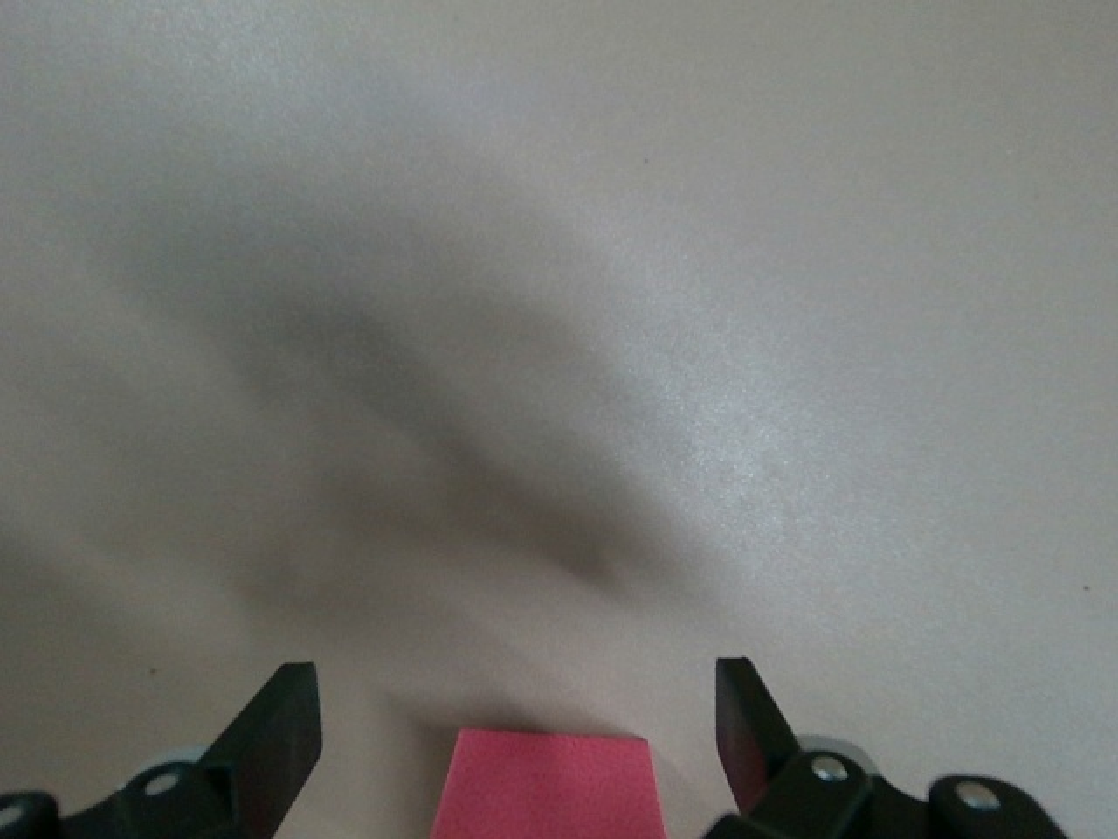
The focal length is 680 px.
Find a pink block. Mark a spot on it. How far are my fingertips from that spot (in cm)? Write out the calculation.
Where the fingertips would meet: pixel (518, 668), depth ≈ 16.4 cm
Pink block: pixel (514, 785), depth ≈ 18.3 cm
Ahead = object depth − fingertip depth = 18.3 − 16.4 = 1.9 cm
Right of the fingertips ≈ -0.3 cm
Down from the fingertips ≈ 3.9 cm
Total distance = √(ahead² + right² + down²) = √(1.9² + (-0.3)² + 3.9²) = 4.3 cm
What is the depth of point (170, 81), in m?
0.188
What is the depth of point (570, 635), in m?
0.206
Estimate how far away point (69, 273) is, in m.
0.193
